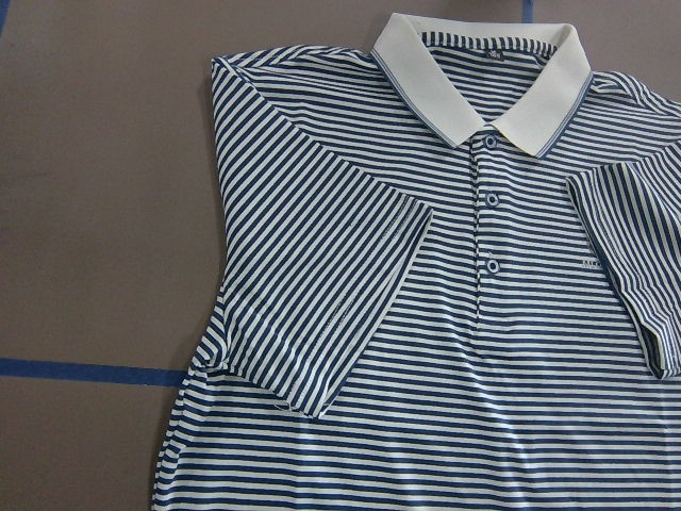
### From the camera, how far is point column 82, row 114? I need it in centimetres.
33.2cm

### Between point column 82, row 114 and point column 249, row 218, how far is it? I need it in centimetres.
13.2cm

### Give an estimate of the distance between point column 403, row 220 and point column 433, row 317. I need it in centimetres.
7.1cm

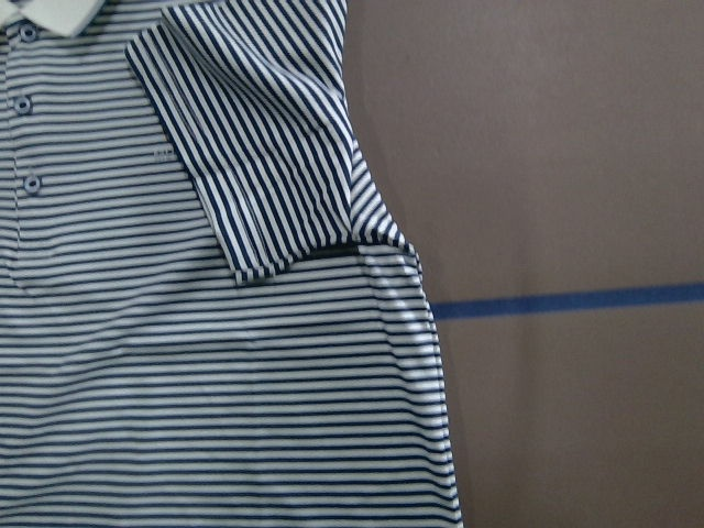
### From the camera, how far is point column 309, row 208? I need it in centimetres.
28.8cm

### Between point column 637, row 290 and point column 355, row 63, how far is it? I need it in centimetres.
20.1cm

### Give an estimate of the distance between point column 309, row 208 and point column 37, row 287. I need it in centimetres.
16.9cm

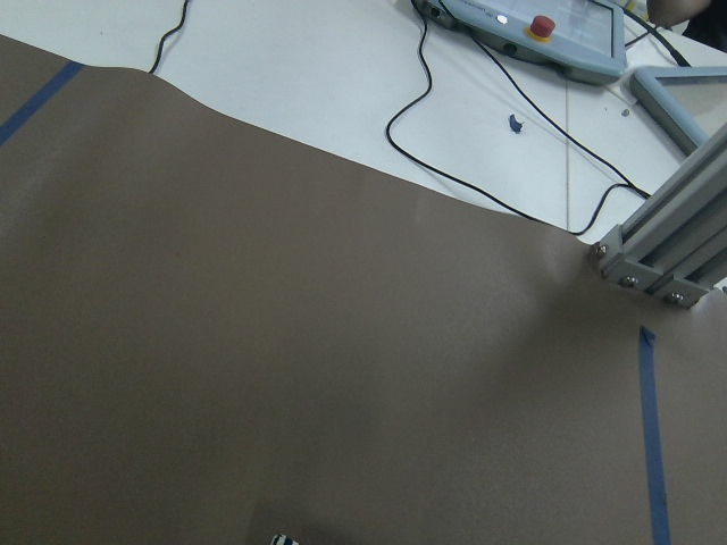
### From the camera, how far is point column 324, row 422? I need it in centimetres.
25.1cm

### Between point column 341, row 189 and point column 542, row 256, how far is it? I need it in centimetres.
14.0cm

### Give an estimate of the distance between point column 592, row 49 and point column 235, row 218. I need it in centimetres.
61.0cm

